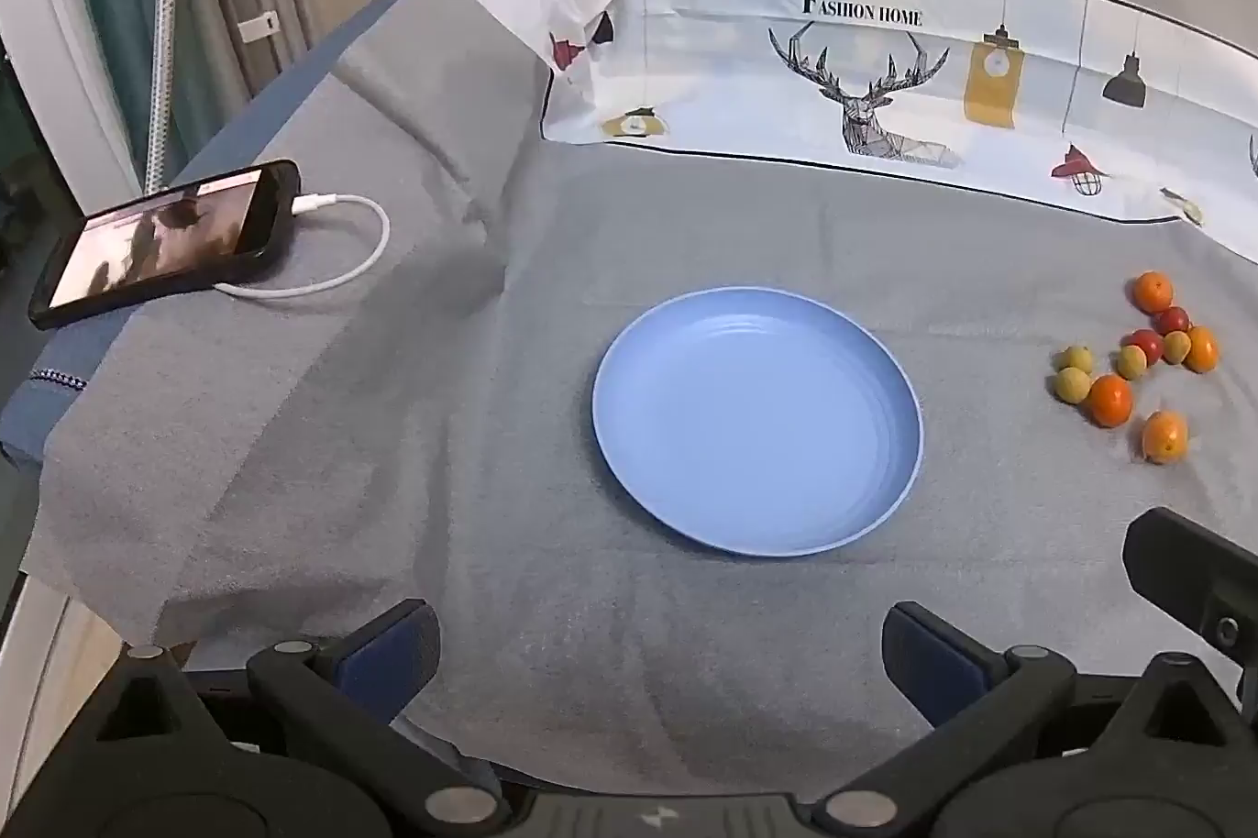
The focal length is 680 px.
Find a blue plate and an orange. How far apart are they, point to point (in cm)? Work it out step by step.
Blue plate: pixel (754, 419), depth ≈ 41.1 cm
Orange: pixel (1109, 402), depth ≈ 40.9 cm
Difference in the image plane ≈ 26.1 cm
Depth difference = 41.1 − 40.9 = 0.2 cm
Distance = √(difference in the image plane² + depth difference²) = √(26.1² + 0.2²) = 26.1 cm
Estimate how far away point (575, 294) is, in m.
0.479
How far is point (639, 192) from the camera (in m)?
0.548
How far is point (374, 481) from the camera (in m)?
0.306
